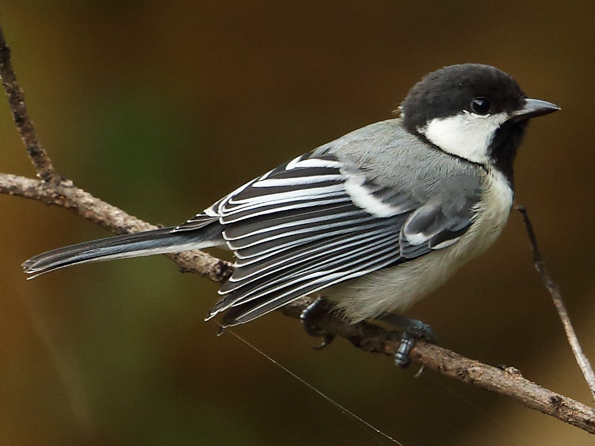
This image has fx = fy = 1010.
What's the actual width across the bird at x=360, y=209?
Something like 5 cm.
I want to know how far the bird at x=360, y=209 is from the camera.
About 23 cm from the camera.
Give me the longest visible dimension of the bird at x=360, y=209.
Around 12 cm, longest side.
